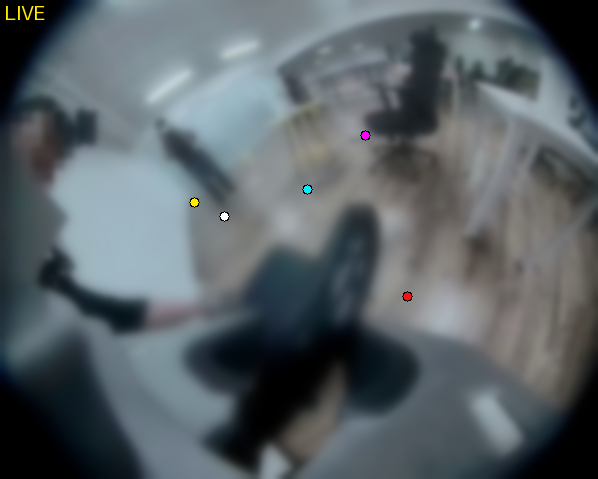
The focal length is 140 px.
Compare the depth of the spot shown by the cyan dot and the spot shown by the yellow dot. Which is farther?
The spot shown by the yellow dot.
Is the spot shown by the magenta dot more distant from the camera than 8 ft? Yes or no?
No.
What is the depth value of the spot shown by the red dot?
2.0 ft.
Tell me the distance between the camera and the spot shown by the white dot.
6.5 ft.
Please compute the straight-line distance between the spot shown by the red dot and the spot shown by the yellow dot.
16.3 ft.
